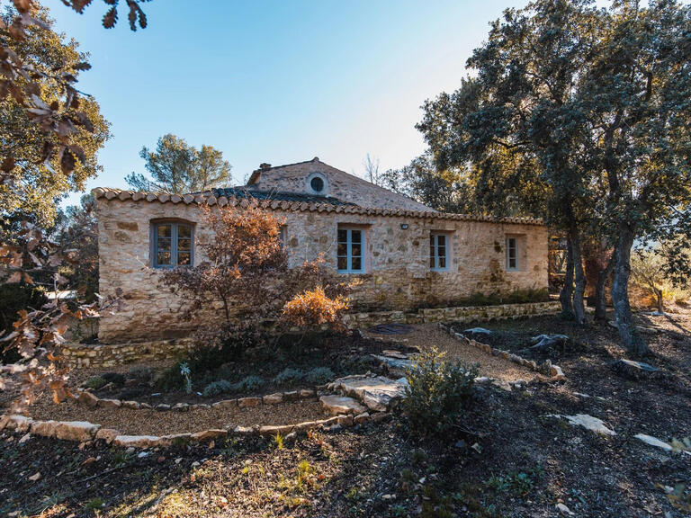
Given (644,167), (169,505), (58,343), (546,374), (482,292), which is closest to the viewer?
(58,343)

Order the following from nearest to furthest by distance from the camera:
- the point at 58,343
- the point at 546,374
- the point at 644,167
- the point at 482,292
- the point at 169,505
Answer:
the point at 58,343 → the point at 169,505 → the point at 546,374 → the point at 644,167 → the point at 482,292

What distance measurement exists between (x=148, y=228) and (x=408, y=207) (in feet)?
34.4

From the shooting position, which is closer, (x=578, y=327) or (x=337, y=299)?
(x=337, y=299)

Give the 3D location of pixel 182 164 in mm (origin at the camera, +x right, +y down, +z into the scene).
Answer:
(-11907, -6921, 23906)

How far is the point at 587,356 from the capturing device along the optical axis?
601 centimetres

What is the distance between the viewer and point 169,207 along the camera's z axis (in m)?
6.62

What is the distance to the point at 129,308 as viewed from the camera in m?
6.33

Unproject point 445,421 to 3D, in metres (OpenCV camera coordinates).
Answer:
(0.91, 1.48, 2.98)

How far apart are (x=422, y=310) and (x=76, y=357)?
24.6 feet

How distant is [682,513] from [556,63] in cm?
824

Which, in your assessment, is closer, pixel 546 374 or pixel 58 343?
pixel 58 343

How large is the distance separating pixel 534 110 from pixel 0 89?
835 cm

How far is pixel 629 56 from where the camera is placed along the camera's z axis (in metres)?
6.29

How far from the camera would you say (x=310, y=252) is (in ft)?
25.9

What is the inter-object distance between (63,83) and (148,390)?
4.55 metres

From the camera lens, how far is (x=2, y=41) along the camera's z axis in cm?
126

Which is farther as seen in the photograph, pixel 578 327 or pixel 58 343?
pixel 578 327

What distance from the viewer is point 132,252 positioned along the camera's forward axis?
6.39 m

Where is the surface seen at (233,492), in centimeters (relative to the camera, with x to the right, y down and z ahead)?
(-87, 181, 254)

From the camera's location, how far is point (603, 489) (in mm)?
2527

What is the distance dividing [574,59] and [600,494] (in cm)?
850

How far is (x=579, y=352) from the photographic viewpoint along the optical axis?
245 inches
